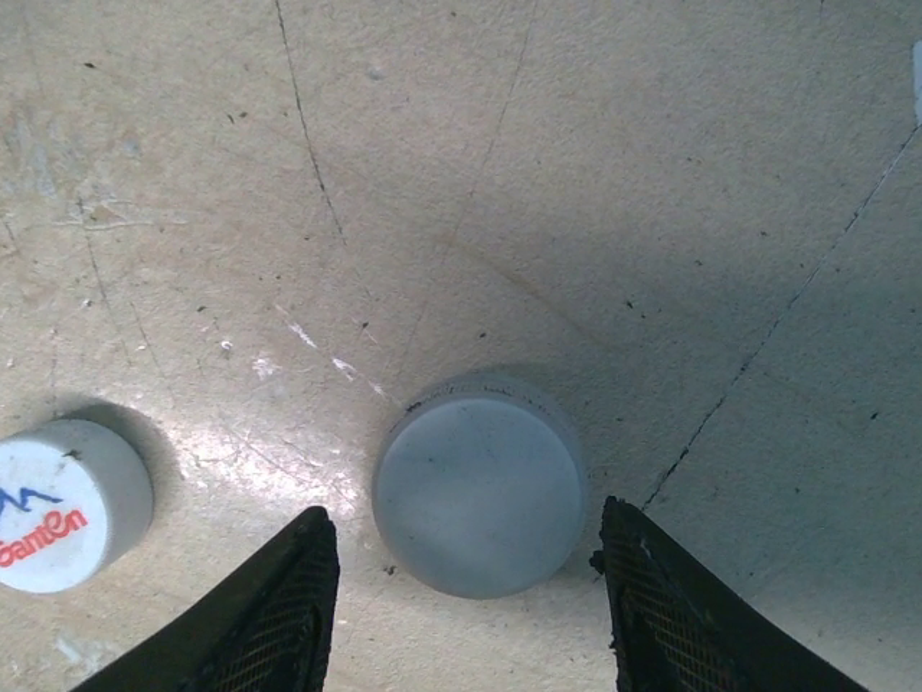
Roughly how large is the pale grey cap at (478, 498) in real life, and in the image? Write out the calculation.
Actual size: about 4.1 cm
Opposite edges: (465, 375), (490, 597)
Apparent size = sqrt((490 - 465)^2 + (597 - 375)^2) = 223 px
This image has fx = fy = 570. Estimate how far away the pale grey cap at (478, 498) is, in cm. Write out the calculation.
Depth = focal length * actual size / apparent size = 570 * 4.1 / 223 = 10.5 cm
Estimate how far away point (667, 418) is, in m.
0.107
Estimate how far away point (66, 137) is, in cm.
10.9
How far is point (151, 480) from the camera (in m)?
0.116
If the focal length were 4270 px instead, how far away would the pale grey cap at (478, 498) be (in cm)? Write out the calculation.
Depth = focal length * actual size / apparent size = 4270 * 4.1 / 223 = 78.5 cm
